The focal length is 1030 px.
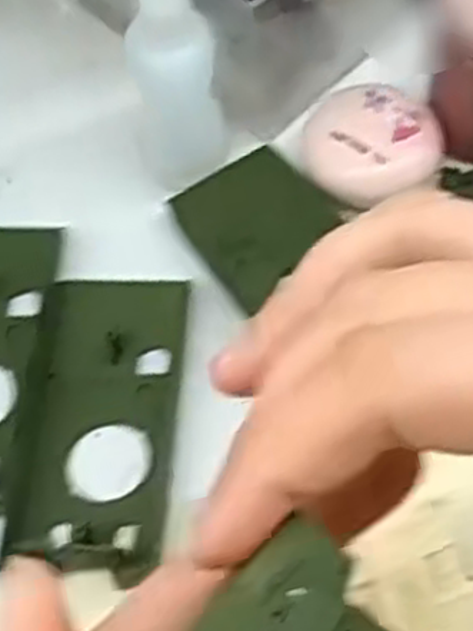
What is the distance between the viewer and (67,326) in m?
0.35

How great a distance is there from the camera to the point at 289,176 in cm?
37.0

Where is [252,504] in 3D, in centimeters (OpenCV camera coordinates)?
(0.3, 2.9, 15.7)

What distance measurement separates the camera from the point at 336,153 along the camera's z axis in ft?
1.18

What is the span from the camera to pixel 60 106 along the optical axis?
16.08 inches

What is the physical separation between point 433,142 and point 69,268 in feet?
0.45

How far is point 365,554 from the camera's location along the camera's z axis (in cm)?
27.9

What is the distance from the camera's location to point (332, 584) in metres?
0.15

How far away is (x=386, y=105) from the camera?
1.189 feet

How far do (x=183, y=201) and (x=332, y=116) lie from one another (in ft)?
0.20

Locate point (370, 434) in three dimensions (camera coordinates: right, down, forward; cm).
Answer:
(2.0, 1.7, 14.9)

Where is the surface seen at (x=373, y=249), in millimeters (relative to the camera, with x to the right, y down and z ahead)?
(24, -12, 180)

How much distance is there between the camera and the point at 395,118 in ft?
1.17

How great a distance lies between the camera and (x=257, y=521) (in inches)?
6.20
